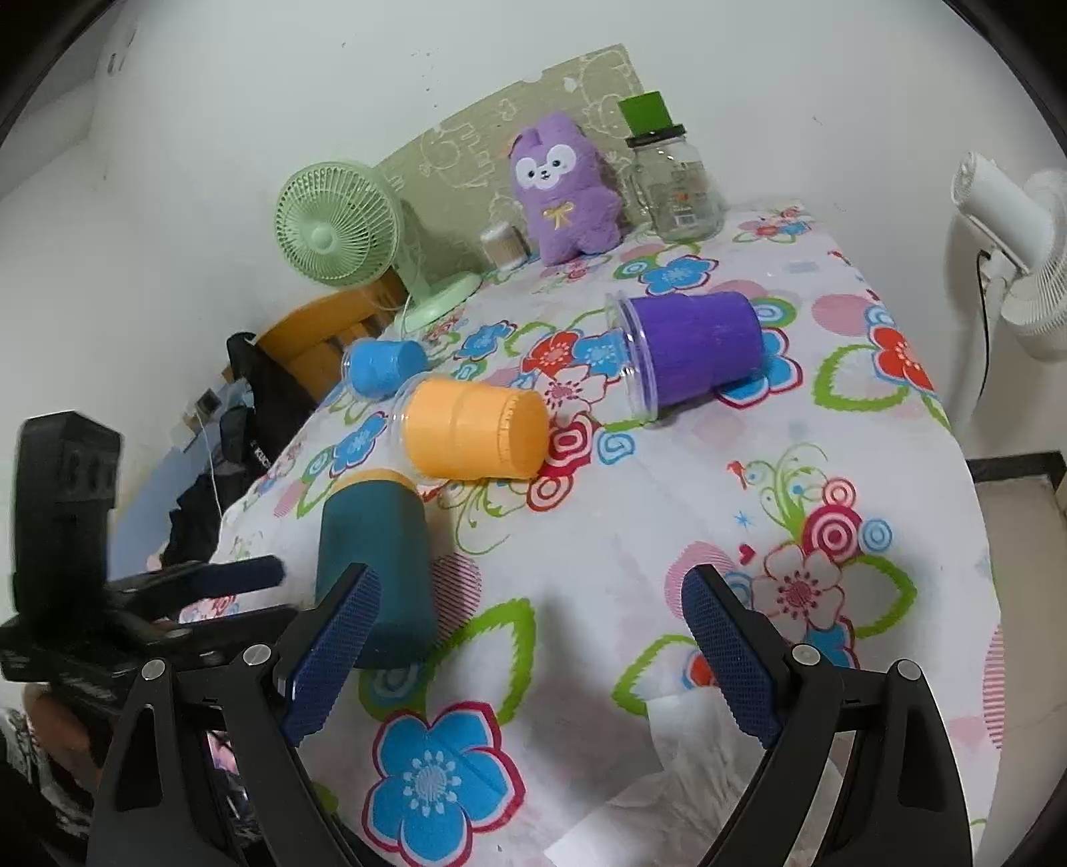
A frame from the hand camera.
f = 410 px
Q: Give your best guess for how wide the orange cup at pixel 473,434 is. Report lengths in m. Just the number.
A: 0.061
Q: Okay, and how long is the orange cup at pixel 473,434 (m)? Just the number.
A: 0.091
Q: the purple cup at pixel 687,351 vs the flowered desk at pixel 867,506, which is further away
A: purple cup
